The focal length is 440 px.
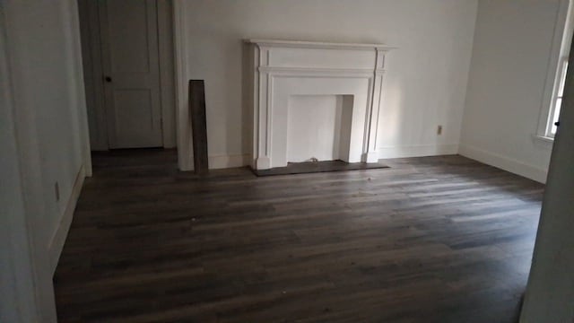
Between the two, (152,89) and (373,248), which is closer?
(373,248)

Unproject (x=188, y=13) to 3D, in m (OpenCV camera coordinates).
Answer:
(-1.01, -1.53, 4.49)

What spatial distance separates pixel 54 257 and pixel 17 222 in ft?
4.45

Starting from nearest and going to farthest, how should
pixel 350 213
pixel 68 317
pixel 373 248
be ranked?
pixel 68 317
pixel 373 248
pixel 350 213

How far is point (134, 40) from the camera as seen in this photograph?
5.53m

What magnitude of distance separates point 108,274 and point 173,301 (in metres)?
0.53

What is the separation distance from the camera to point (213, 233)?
320 cm

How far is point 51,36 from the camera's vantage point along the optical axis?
3.03 meters

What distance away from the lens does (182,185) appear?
4.33 meters

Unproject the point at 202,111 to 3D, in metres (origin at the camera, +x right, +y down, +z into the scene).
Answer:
(-0.89, -0.52, 4.60)

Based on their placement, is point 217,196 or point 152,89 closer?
point 217,196

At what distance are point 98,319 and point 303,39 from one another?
12.3 ft

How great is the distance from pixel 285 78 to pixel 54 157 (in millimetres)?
2627

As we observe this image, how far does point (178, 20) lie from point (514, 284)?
3.75 meters

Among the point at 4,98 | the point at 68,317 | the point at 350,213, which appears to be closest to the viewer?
the point at 4,98

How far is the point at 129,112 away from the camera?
5750 mm

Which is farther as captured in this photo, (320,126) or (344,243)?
(320,126)

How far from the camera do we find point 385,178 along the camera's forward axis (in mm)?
4820

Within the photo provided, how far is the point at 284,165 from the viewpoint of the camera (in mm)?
5070

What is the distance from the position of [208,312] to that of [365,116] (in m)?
3.63

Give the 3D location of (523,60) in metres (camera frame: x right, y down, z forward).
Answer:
(2.70, -1.15, 4.98)

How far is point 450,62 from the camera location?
569 cm

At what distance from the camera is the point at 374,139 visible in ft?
17.7
